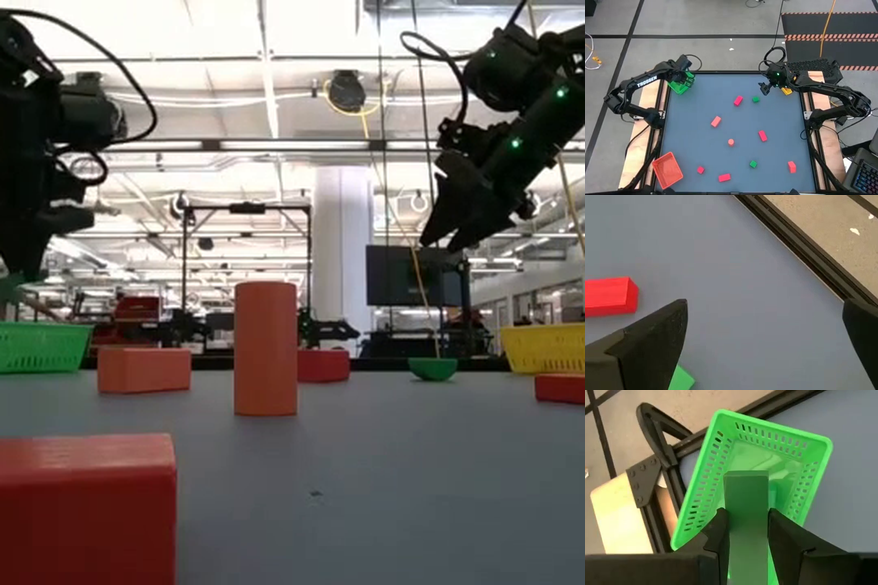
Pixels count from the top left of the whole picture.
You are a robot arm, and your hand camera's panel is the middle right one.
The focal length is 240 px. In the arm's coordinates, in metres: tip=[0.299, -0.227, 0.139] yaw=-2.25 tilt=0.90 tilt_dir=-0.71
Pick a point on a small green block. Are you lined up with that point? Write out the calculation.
Small green block: pixel (680, 383)
Spot straight below the gripper: (747, 362)
Error right in the picture ≈ -0.059 m
Error up in the picture ≈ -0.021 m
Picture right, in the arm's axes = (cos(yaw), sin(yaw)) = (cos(-2.25), sin(-2.25)) = (-0.628, -0.778)
Picture up, in the arm's axes = (-sin(yaw), cos(yaw)) = (0.778, -0.628)
Move = error right × picture right + error up × picture up = -0.059 × (-0.628, -0.778) + (-0.021) × (0.778, -0.628) = (0.021, 0.059) m
Goal = tip + move = (0.299, -0.227) + (0.021, 0.059) = (0.320, -0.168) m
Length of the move = √(0.021² + 0.059²) = 0.063 m
Lined up (within 0.02 m)? 0.063 ≥ 0.02, so no
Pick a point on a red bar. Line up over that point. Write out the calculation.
Red bar: pixel (599, 295)
Spot straight below the gripper: (747, 362)
Error right in the picture ≈ -0.144 m
Error up in the picture ≈ 0.052 m
Picture right, in the arm's axes = (cos(yaw), sin(yaw)) = (cos(-2.25), sin(-2.25)) = (-0.628, -0.778)
Picture up, in the arm's axes = (-sin(yaw), cos(yaw)) = (0.778, -0.628)
Move = error right × picture right + error up × picture up = -0.144 × (-0.628, -0.778) + 0.052 × (0.778, -0.628) = (0.131, 0.079) m
Goal = tip + move = (0.299, -0.227) + (0.131, 0.079) = (0.430, -0.148) m
Length of the move = √(0.131² + 0.079²) = 0.153 m
Lined up before moving (within 0.02 m)? 0.153 ≥ 0.02, so no
